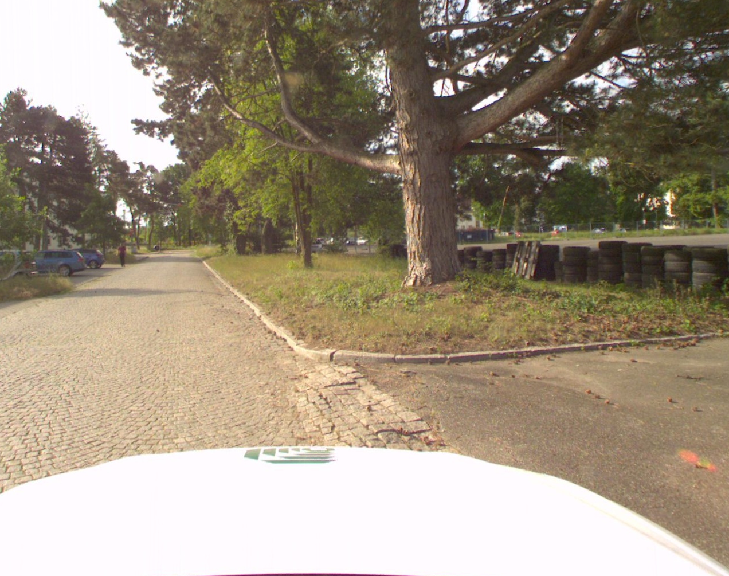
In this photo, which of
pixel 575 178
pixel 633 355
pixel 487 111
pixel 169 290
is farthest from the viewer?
pixel 169 290

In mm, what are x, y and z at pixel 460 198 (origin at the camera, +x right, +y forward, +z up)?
(2785, 17545, 2755)

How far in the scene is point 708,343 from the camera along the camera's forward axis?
302 inches

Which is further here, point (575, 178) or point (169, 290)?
point (169, 290)

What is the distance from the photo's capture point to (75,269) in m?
28.9

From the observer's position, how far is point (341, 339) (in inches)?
294

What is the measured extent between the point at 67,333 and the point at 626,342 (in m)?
8.70

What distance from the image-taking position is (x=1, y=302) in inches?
604

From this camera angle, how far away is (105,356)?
7294 mm

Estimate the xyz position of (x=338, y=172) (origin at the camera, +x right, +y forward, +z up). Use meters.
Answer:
(-1.30, 24.55, 5.11)

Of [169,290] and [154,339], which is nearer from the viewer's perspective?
[154,339]

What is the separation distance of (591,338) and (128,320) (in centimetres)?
824

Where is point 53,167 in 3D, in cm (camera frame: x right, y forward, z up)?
(-3189, 5175, 1198)

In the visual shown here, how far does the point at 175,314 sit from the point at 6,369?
16.7ft

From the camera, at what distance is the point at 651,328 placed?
317 inches

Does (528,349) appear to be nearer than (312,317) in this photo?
Yes

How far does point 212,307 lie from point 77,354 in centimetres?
528

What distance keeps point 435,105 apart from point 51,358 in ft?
26.1

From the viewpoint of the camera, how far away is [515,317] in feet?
27.0

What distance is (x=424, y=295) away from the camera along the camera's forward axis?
976 centimetres

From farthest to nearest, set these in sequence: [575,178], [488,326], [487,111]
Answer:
[575,178], [487,111], [488,326]

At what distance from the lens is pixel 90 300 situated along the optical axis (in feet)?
49.4

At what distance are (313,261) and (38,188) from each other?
46532mm
